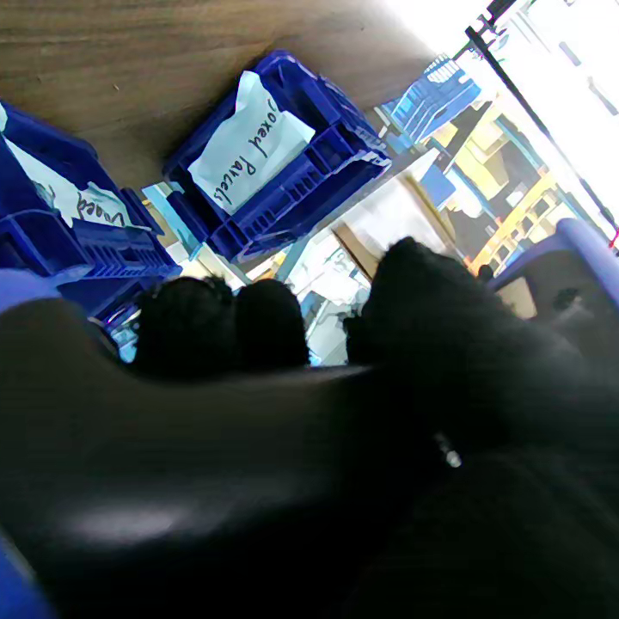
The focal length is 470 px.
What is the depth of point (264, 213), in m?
0.51
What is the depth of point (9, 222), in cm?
22.4
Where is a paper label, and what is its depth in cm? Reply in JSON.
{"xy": [253, 149], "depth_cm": 50.4}
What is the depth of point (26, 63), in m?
0.30
